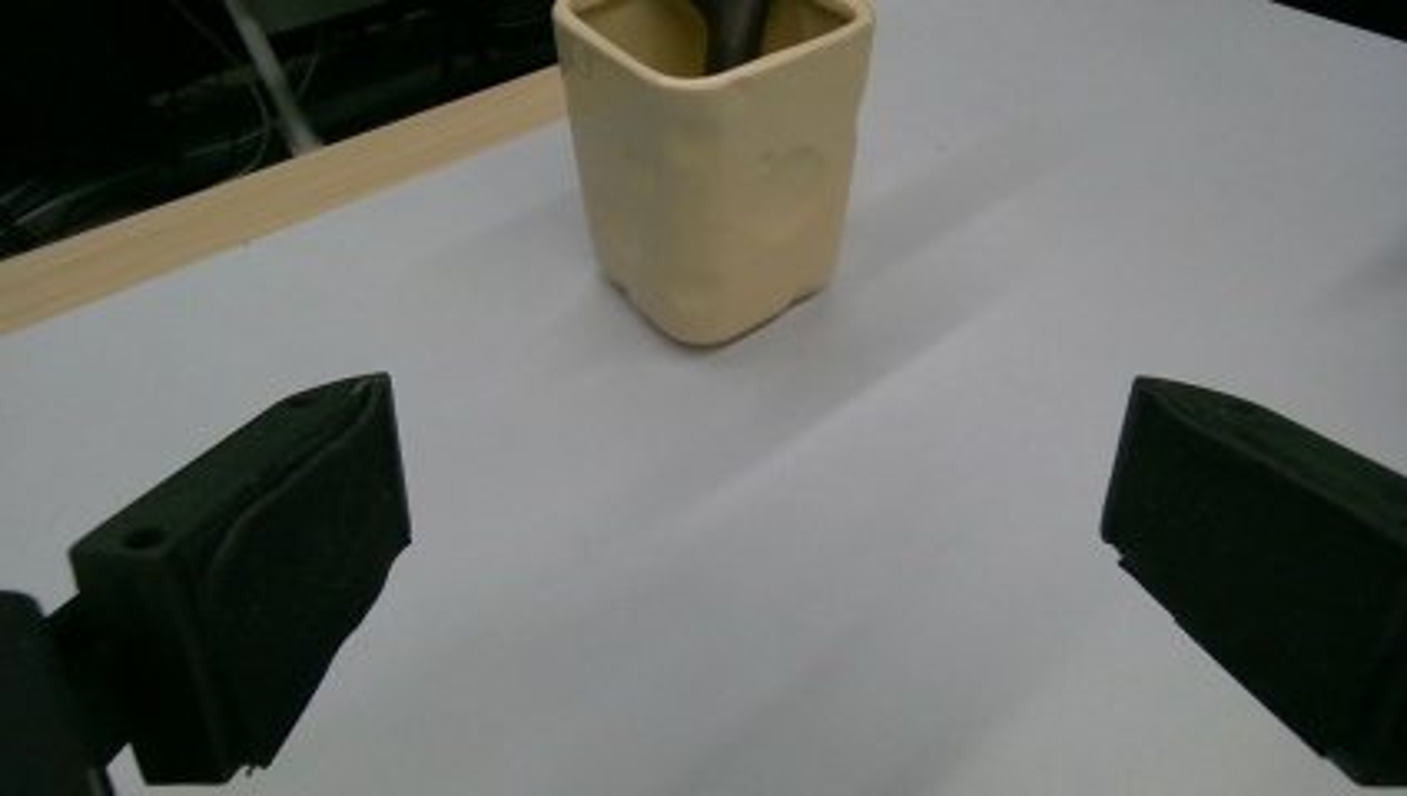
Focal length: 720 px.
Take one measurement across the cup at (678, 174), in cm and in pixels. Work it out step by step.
Actual span ≈ 9.6 cm
Edges: (579, 174), (851, 174)
Span in the image = 851 − 579 = 272 px
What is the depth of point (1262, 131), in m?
0.37
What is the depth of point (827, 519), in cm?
22.8
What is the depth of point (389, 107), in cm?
157.5
